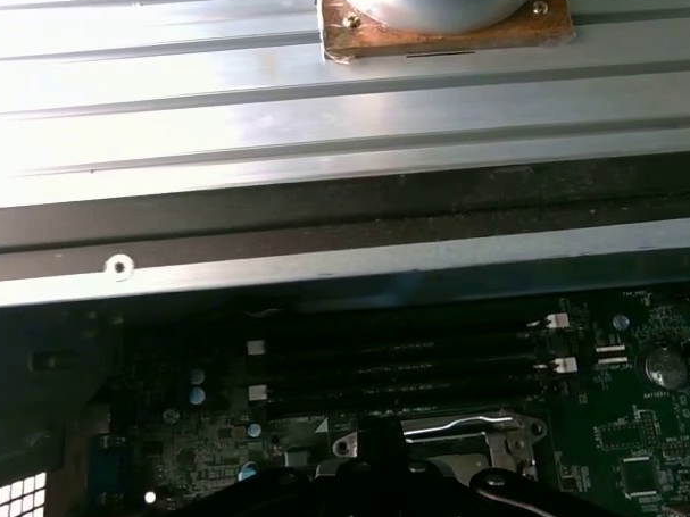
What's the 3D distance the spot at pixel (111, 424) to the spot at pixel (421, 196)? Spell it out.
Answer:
eighteen centimetres
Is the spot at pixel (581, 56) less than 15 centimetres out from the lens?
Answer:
no
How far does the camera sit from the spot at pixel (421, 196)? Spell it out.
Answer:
eight centimetres
